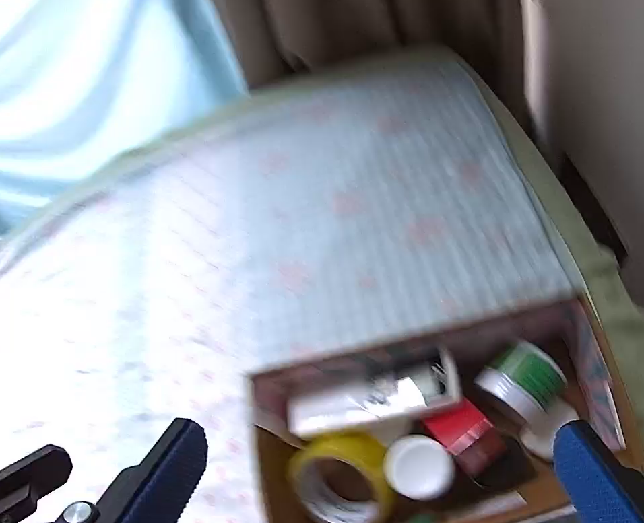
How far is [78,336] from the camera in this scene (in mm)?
598

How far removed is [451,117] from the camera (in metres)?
0.570

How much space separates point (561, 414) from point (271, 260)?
390mm

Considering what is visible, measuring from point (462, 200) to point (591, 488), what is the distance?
0.457 meters

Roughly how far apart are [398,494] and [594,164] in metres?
0.622

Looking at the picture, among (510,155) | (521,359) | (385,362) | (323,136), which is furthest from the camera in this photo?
(323,136)

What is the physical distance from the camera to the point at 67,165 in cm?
101.5

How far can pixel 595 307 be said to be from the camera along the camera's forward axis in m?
0.382

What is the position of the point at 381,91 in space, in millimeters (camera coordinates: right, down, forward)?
(90, -281, 637)

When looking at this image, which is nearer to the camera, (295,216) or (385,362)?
(385,362)

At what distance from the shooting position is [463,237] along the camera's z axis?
47.2 cm

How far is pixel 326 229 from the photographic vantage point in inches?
21.08

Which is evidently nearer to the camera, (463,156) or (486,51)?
(463,156)

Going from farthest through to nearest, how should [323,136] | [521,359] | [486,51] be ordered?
1. [486,51]
2. [323,136]
3. [521,359]

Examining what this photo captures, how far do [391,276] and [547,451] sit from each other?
25.9 cm

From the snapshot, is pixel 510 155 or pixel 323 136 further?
pixel 323 136

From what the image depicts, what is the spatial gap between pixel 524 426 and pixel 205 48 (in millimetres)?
972

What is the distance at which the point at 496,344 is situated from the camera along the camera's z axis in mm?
356

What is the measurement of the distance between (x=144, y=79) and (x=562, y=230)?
37.37 inches

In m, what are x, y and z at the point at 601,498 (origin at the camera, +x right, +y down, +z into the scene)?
(0.065, 0.055, 0.069)

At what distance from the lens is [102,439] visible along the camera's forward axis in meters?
0.496

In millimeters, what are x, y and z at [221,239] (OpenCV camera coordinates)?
(-145, -33, 586)

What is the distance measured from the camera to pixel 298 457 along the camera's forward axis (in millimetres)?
344
